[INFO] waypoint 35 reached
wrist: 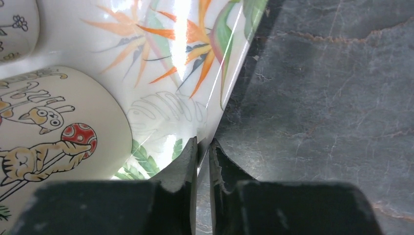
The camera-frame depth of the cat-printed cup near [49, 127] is one hundred fourteen millimetres.
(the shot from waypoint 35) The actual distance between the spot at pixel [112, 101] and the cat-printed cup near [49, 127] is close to forty-seven millimetres.
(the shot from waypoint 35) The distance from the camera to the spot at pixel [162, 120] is one hundred fifty-nine millimetres.
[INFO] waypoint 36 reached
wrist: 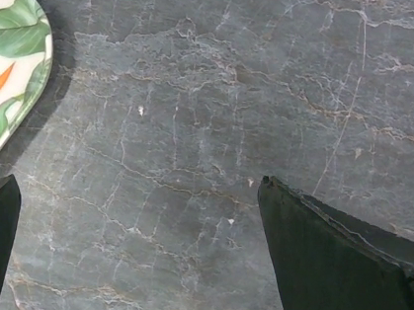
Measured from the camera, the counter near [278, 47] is two hundred thirty-eight millimetres away.
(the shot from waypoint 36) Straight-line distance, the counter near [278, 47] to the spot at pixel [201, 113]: fifty-five millimetres.
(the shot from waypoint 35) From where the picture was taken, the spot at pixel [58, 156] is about one hundred twelve millimetres away.
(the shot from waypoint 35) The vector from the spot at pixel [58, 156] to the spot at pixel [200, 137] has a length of eighty-five millimetres.
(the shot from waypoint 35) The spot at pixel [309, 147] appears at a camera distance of one hundred thirty-seven millimetres.
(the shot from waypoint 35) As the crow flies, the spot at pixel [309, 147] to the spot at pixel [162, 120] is one hundred four millimetres.
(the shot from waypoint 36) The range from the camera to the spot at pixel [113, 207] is two hundred forty-four millimetres.
